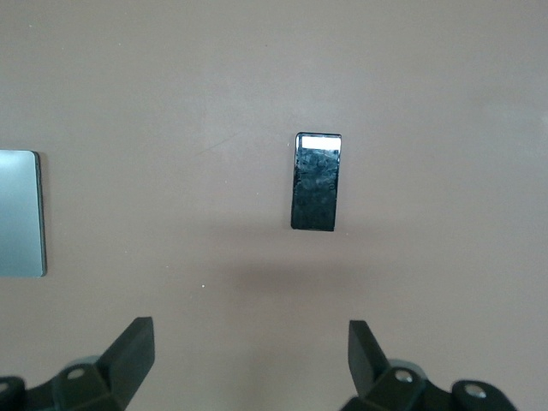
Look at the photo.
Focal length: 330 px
Is the phone located at (317, 150) on the gripper's right or left side? right
For the phone located at (317, 150), give the up-or-down offset from the gripper's boresight in the wrist image. Report lengths in millimeters. Number only. Count up as positive. +107
How much more must the gripper move forward for its fingers to be level with the phone located at (317, 150)? Report lengths in millimeters. Number only. 380
